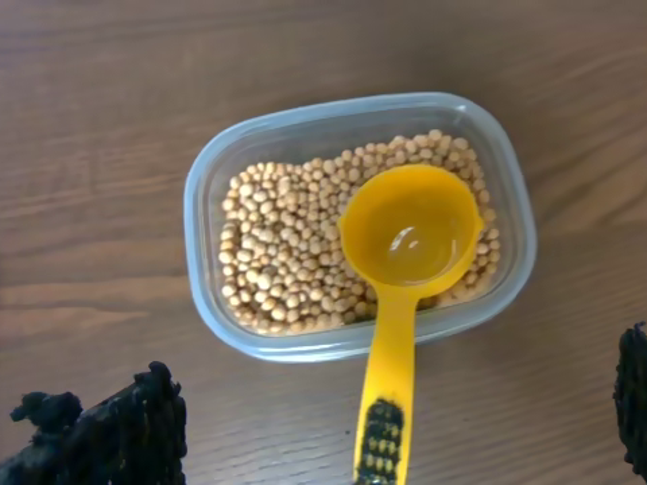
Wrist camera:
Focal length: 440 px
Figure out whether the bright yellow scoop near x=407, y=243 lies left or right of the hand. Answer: right
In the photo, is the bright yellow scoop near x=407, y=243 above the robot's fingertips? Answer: yes
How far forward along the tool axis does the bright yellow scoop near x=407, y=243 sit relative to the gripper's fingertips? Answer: 0.13 meters
